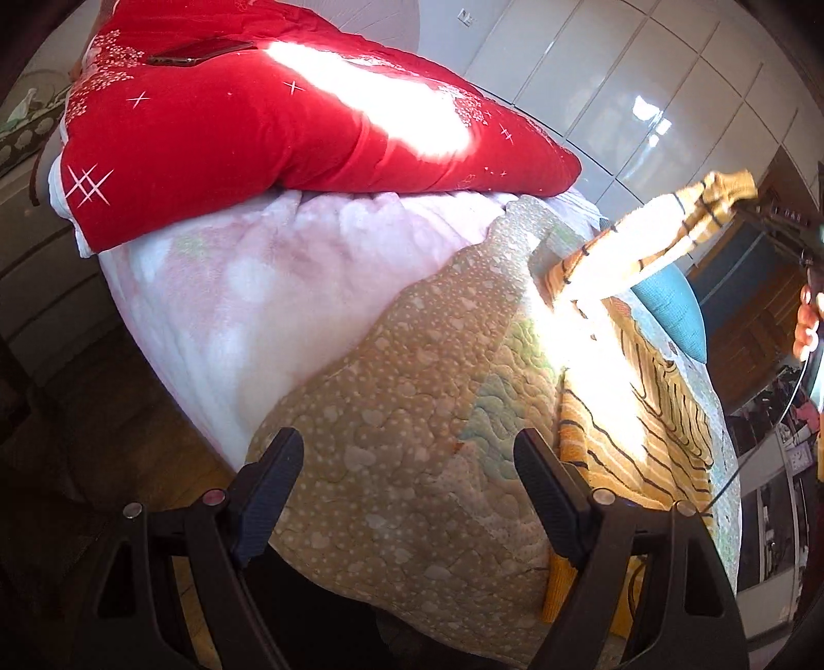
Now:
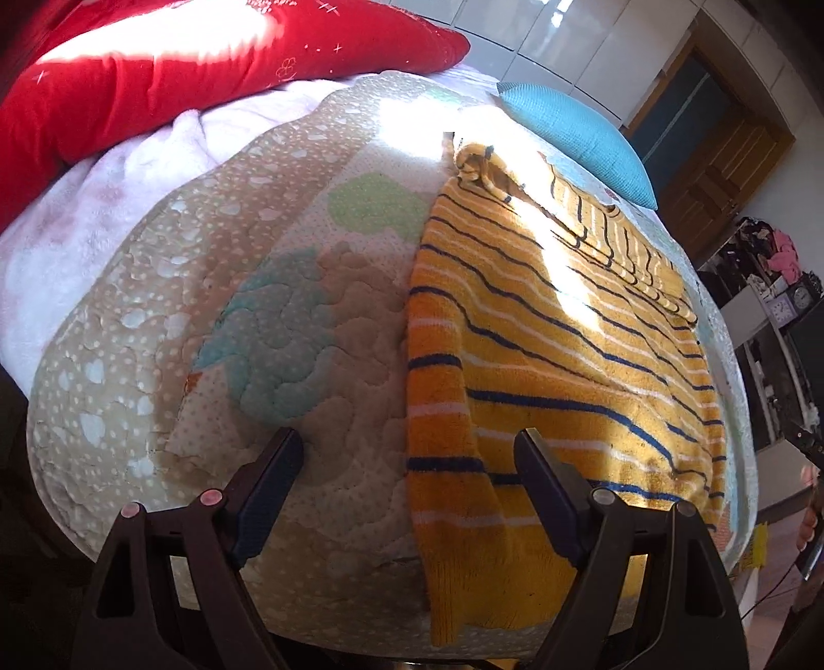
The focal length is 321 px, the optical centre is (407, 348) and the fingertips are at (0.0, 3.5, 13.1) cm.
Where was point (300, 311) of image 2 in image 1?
[509, 418]
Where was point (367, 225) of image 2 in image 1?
[534, 364]
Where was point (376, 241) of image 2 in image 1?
[540, 378]
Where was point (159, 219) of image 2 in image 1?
[405, 308]
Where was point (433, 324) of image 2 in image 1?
[577, 445]
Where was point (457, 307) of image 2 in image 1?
[585, 436]
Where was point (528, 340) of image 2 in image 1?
[608, 462]
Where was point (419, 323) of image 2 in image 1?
[570, 443]
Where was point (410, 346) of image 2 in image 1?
[563, 454]
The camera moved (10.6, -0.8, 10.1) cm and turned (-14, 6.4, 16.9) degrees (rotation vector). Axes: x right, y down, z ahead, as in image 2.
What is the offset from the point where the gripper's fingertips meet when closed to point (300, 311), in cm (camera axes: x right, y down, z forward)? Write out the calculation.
In image 1: (509, 418)
Lens distortion: too large to triangulate
Depth: about 14.3 cm
Right of the camera: about -5.0 cm
Down from the camera: about -1.7 cm
From the fingertips = (right, down, depth) - fingertips = (-5.0, -1.7, 14.3) - (0.0, 3.5, 13.1) = (-5.0, -5.2, 1.2) cm
Between the fingers? no
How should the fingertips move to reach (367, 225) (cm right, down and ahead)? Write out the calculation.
In image 1: (534, 364)
Lens distortion: too large to triangulate
Depth: about 19.3 cm
Right of the camera: about -2.5 cm
Down from the camera: about -7.8 cm
From the fingertips = (right, down, depth) - fingertips = (-2.5, -7.8, 19.3) - (0.0, 3.5, 13.1) = (-2.5, -11.3, 6.2) cm
Between the fingers? no
